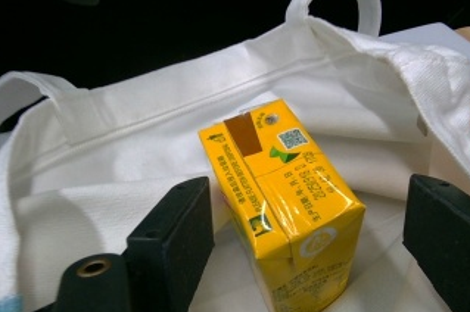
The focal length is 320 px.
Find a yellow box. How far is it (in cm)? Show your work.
Pixel: (296, 208)
Edge pixels: (240, 232), (350, 189)
Size in the image = √((350 - 240)² + (232 - 189)²) = 118 px
Real size ≈ 3.9 cm
Depth = focal length × real size / size in the image = 320 × 3.9 / 118 = 10.6 cm
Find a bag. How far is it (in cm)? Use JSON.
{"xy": [102, 147], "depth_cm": 18.4}
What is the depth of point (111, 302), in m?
0.054
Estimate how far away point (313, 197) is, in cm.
10.7
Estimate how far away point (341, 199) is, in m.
0.106
